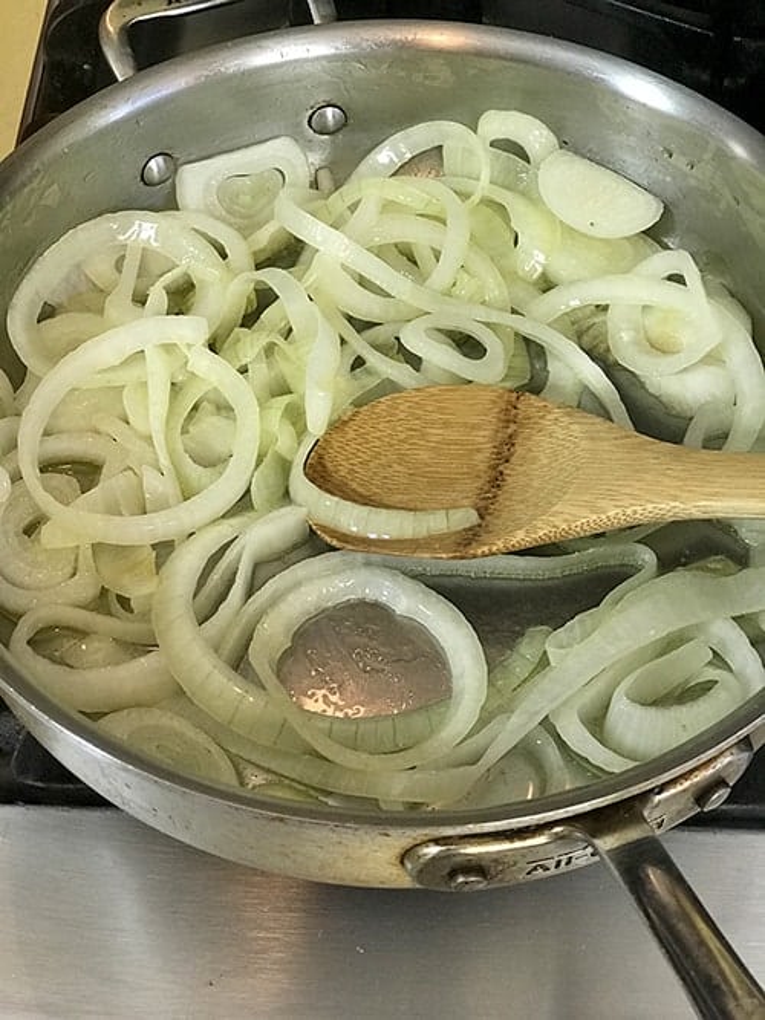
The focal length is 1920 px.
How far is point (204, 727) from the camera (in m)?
0.619
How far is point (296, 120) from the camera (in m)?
0.740
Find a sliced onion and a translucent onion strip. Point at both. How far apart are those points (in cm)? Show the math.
Sliced onion: pixel (403, 604), depth ≈ 65.3 cm
Translucent onion strip: pixel (104, 360), depth ≈ 67.7 cm
Gap across the image ≈ 13.5 cm
Depth gap = 67.7 − 65.3 = 2.4 cm
Distance = √(gap across the image² + depth gap²) = √(13.5² + 2.4²) = 13.7 cm
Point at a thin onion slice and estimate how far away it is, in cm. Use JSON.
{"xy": [369, 514], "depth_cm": 65.4}
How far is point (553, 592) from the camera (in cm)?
66.8
